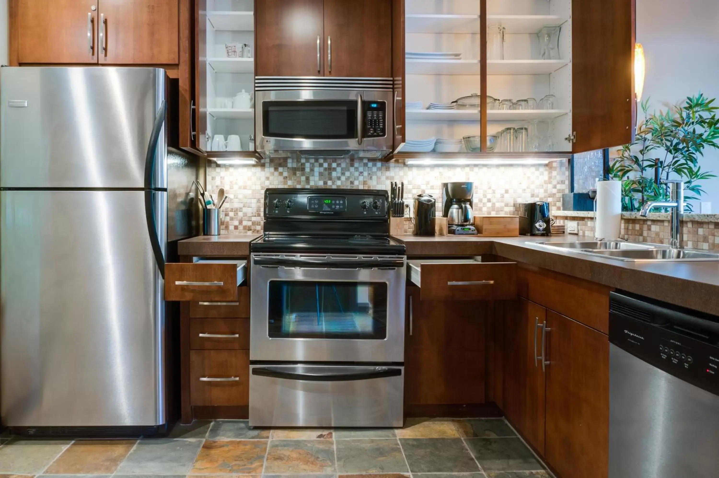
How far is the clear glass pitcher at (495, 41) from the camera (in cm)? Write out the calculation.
Edge pixels: (496, 23), (495, 60)
True size ≈ 19.5 cm
Size in pixels = √((496 − 495)² + (60 − 23)²) = 37 px
Focal length ≈ 480 px
Depth = focal length × true size ÷ size in pixels = 480 × 19.5 ÷ 37 = 253.0 cm
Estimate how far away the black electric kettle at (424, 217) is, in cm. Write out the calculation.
Edge pixels: (425, 193), (423, 236)
True size ≈ 22.3 cm
Size in pixels = √((425 − 423)² + (236 − 193)²) = 43 px
Depth = focal length × true size ÷ size in pixels = 480 × 22.3 ÷ 43 = 248.9 cm
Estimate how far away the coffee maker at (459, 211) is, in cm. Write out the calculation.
Edge pixels: (456, 181), (460, 234)
True size ≈ 29.7 cm
Size in pixels = √((460 − 456)² + (234 − 181)²) = 53 px
Depth = focal length × true size ÷ size in pixels = 480 × 29.7 ÷ 53 = 269.0 cm
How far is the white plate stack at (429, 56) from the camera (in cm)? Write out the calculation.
Edge pixels: (405, 55), (461, 56)
True size ≈ 29.8 cm
Size in pixels = √((461 − 405)² + (56 − 55)²) = 56 px
Depth = focal length × true size ÷ size in pixels = 480 × 29.8 ÷ 56 = 255.4 cm
